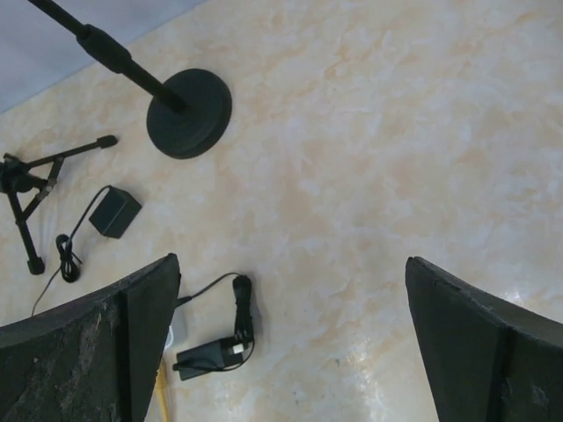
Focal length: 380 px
Query: Which is further into the scene, the surface at (x=109, y=360) or the black power adapter located at (x=208, y=356)?
Result: the black power adapter located at (x=208, y=356)
Query: Can you tell how far the surface at (x=353, y=47) is from the camera? No need to be exact.
Result: approximately 16 inches
Query: Please determine how far apart the surface at (x=256, y=355) and the black power adapter located at (x=208, y=356) are. No need to be exact.
Result: approximately 2 inches
Query: What distance separates the surface at (x=54, y=257) from the camera? No need to be exact.
Result: approximately 19 inches
Query: How far does the camera sit from the surface at (x=193, y=103)? No need to be exact.
Result: approximately 17 inches
